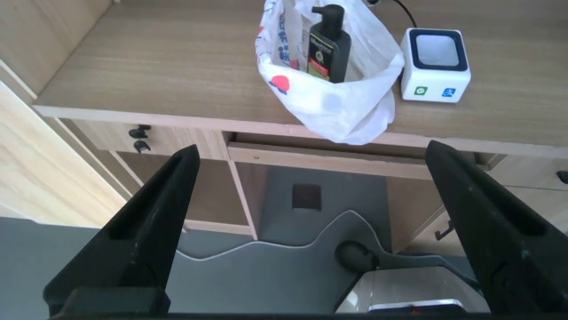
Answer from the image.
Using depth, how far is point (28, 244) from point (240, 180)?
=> 38.8 in
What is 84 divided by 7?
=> 12
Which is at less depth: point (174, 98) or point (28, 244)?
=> point (174, 98)
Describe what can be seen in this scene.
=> A light wooden desk or counter stands over a grey floor, with a white plastic bag and a small white cube-shaped object on top. A dark pump bottle sits in the bag. Below, there are drawers, an open space and a cable running across the floor.
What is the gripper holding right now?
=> Nothing, it looks empty.
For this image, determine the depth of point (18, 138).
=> 23.3 in
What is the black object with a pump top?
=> A pump bottle.
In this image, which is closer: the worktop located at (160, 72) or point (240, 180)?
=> the worktop located at (160, 72)
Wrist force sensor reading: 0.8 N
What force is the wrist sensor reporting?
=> The wrist sensor is reporting a force of 0.8 N.
